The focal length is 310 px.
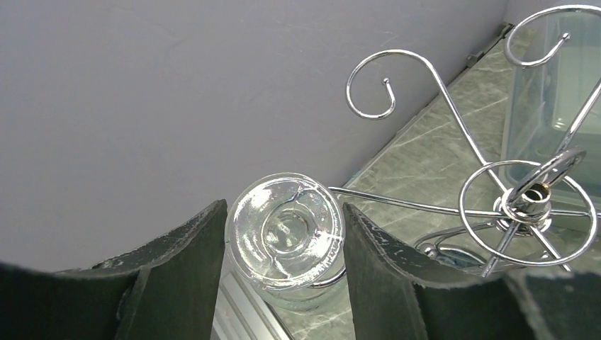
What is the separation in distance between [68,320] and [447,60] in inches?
25.54

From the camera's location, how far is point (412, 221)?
479 millimetres

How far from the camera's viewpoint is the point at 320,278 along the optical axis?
0.133m

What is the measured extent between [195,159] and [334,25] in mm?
216

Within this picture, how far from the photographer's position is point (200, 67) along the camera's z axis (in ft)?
0.908

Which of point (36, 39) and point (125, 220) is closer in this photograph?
point (36, 39)

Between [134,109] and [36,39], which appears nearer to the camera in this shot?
[36,39]

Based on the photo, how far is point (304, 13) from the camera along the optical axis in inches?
12.26

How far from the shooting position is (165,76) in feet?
0.858

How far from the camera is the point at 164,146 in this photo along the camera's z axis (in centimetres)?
30.0

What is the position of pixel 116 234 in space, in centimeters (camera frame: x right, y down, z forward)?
(-19.7, 6.8, 32.6)

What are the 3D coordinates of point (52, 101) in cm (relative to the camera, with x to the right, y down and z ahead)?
(-18.1, -5.2, 22.2)

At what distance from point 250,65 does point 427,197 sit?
34.7cm

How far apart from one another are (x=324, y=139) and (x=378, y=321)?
392mm

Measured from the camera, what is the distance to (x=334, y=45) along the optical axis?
0.362 metres

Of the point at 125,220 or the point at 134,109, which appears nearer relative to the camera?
the point at 134,109

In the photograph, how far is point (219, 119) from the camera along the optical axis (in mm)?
322

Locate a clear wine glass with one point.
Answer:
(287, 230)

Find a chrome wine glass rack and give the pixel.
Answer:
(528, 198)
